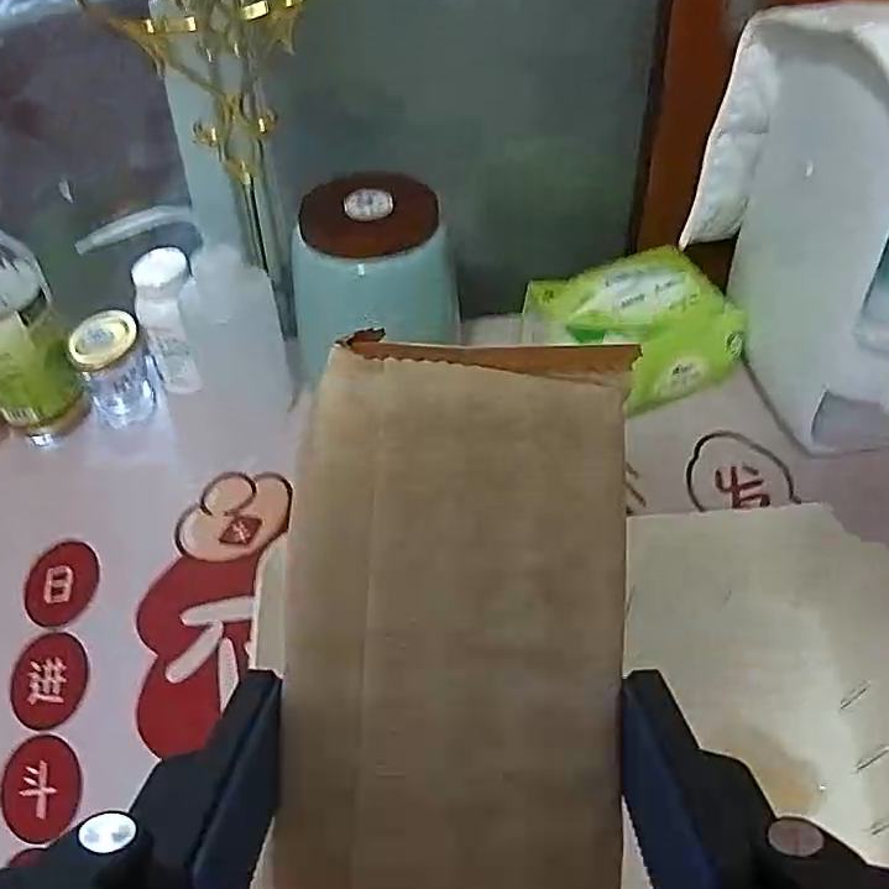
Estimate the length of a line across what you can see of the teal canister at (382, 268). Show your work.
True span ≈ 9.3 cm
Endpoints: (295, 286), (449, 255)
Apparent span = √((449 - 295)² + (286 - 255)²) = 157 px
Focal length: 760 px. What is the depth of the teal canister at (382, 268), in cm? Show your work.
Distance = focal length × true span / apparent span = 760 × 9.3 / 157 = 45.0 cm
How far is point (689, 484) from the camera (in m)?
0.47
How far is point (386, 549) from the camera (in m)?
0.12
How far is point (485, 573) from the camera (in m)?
0.12
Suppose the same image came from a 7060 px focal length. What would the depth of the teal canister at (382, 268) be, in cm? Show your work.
Distance = focal length × true span / apparent span = 7060 × 9.3 / 157 = 418.2 cm
